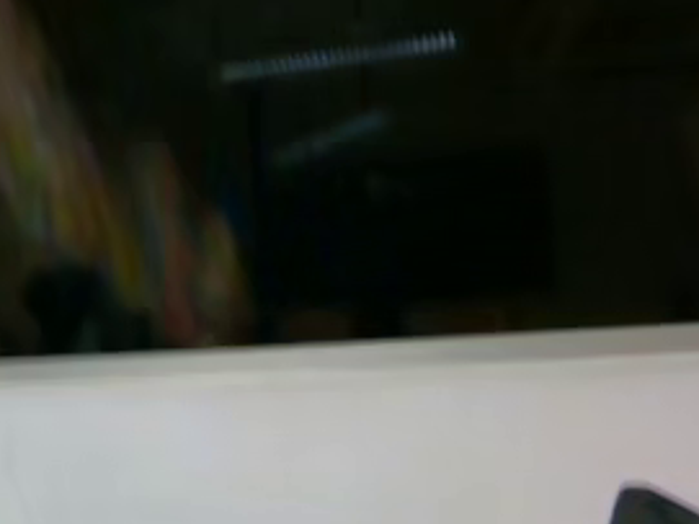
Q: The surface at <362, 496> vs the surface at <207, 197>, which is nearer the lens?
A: the surface at <362, 496>
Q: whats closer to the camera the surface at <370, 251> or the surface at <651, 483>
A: the surface at <651, 483>
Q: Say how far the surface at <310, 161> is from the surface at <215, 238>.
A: 0.11 m
